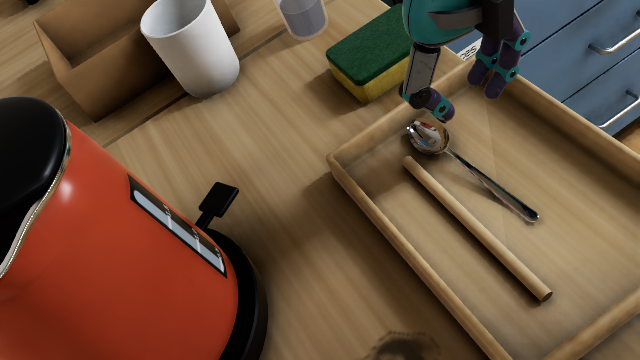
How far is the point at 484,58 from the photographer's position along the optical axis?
0.45 metres

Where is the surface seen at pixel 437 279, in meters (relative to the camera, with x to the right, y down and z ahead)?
(0.080, 0.068, 0.401)

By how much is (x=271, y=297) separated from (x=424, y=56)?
22.0cm

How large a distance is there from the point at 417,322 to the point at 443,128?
167mm

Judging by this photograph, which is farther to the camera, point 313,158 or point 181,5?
point 181,5

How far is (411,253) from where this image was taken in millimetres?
419

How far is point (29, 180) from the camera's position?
291mm

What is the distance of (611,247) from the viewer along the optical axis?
0.40 metres

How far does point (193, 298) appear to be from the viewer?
1.265 ft

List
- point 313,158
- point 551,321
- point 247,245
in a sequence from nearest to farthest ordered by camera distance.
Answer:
point 551,321 → point 247,245 → point 313,158

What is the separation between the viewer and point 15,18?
89.6 centimetres

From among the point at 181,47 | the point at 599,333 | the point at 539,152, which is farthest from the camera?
the point at 181,47

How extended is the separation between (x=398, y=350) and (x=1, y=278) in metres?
0.26

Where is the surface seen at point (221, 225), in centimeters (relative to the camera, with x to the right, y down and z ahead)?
(-8.8, 4.1, 52.8)

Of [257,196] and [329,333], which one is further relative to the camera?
[257,196]

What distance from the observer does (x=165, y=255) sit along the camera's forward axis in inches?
14.39

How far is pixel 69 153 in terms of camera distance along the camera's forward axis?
1.017 ft

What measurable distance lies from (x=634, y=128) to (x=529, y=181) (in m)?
1.13

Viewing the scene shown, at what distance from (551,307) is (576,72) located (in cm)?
79.2

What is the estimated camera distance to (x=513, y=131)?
1.595ft

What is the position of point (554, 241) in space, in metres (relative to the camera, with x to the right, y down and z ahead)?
(0.166, 0.044, 0.419)

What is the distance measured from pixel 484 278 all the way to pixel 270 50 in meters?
0.36

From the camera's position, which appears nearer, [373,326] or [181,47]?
[373,326]
